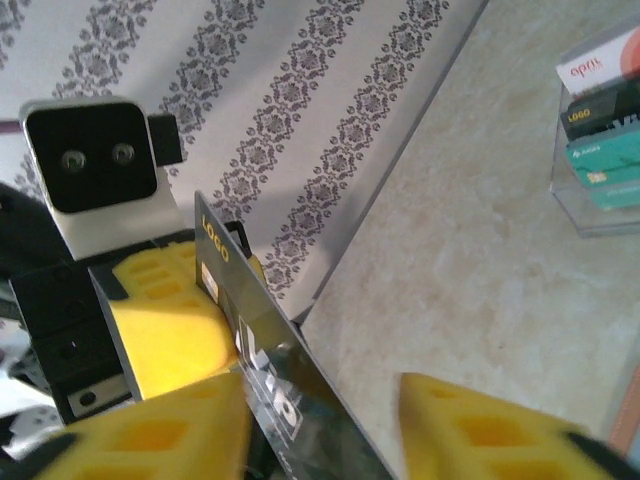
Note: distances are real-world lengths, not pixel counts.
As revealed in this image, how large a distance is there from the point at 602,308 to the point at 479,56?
0.446 meters

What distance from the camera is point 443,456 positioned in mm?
60

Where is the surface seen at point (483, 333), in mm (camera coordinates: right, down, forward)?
(144, 79, 346)

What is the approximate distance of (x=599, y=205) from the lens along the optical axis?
291 millimetres

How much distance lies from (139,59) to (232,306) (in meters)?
0.623

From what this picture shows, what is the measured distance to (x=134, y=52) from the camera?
1.924ft

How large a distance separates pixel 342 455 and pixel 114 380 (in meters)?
0.133

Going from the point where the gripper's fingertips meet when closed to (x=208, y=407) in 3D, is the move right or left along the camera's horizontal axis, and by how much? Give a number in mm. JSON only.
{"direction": "left", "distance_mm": 21}

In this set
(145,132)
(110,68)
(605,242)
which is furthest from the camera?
(110,68)

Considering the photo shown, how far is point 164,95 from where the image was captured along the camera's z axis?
612 millimetres

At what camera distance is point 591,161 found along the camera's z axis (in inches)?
10.75

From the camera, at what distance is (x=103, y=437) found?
62 mm

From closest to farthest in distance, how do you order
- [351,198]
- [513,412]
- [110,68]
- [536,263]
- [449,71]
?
[513,412]
[536,263]
[110,68]
[449,71]
[351,198]

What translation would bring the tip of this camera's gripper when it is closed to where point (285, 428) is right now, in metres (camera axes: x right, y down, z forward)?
(-0.009, 0.009, 0.000)

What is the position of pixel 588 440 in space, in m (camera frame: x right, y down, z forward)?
(0.042, 0.031, 0.061)

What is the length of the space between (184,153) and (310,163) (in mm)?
212

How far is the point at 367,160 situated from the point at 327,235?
0.511ft

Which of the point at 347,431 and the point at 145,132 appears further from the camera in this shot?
the point at 145,132

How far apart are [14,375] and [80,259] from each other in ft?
0.607

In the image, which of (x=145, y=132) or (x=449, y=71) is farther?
(x=449, y=71)

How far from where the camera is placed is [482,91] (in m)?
0.526

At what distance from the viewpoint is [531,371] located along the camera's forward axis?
0.292 metres

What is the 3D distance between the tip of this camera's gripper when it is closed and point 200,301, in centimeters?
4.7

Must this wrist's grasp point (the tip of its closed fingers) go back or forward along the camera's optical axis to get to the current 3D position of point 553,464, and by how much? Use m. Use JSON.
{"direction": "back", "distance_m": 0.037}

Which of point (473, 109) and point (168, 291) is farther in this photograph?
point (473, 109)

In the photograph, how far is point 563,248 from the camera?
31.4cm

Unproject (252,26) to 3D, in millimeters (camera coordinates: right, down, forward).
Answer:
(-107, -344, 616)
